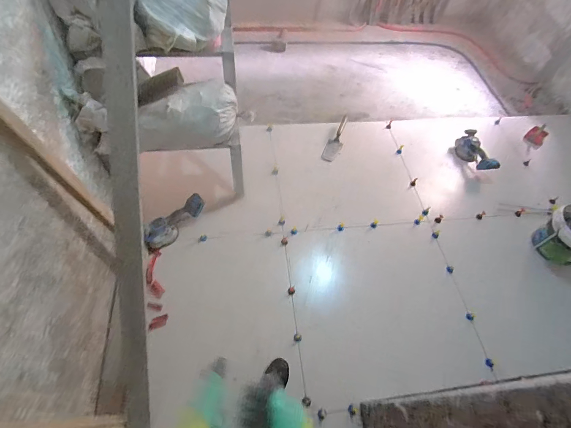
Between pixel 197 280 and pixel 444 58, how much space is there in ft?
7.205

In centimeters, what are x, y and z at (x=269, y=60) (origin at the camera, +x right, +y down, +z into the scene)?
(-11.7, -110.3, 226.2)

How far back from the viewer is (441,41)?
7.420ft

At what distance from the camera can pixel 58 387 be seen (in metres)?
0.923

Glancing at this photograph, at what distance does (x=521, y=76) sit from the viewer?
2.169m

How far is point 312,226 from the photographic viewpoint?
61.38 inches

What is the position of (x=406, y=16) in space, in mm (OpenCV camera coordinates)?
(923, -1507, 2408)

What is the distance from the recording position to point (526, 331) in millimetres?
1470

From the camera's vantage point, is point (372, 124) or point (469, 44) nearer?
point (372, 124)

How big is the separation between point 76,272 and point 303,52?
1972 millimetres

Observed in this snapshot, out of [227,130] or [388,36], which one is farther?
[388,36]

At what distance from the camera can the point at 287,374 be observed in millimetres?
1184

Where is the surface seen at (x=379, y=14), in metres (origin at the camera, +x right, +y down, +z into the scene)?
(0.720, -1.518, 2.406)

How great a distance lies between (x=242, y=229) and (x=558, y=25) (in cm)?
227.5

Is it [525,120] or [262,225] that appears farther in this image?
[525,120]

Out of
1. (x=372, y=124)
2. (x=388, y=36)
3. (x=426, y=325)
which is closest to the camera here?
(x=426, y=325)

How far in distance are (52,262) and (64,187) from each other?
257 millimetres

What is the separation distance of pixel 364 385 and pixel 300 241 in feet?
2.146

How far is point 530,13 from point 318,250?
212.5cm

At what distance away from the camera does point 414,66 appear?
2.250 meters

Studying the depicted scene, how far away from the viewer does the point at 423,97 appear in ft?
7.020

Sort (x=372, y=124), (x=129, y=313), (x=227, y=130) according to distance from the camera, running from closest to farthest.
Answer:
1. (x=129, y=313)
2. (x=227, y=130)
3. (x=372, y=124)

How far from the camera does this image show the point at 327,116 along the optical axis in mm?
2061
